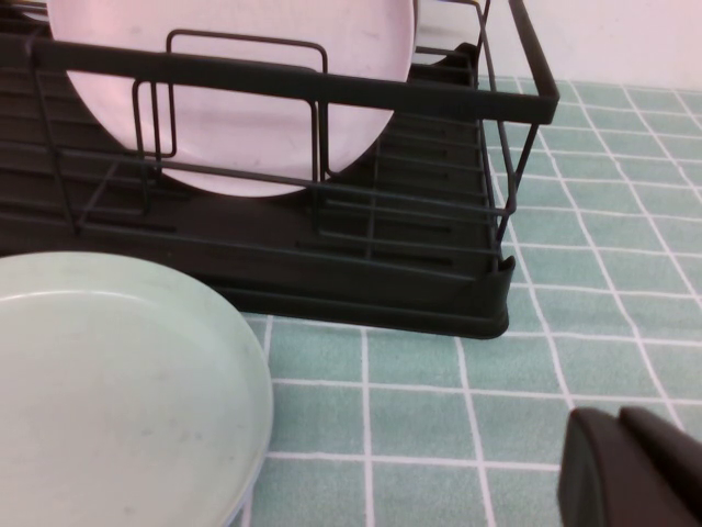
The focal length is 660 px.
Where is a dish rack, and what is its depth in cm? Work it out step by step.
Location: (388, 242)
Edges: (279, 40), (279, 314)
Size in the image = 314 - 40 = 274 px
Real size ≈ 15.7 cm
Depth = focal length * real size / size in the image = 660 * 15.7 / 274 = 37.8 cm
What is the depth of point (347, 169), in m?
0.446
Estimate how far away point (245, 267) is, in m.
0.366
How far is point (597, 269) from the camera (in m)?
0.409
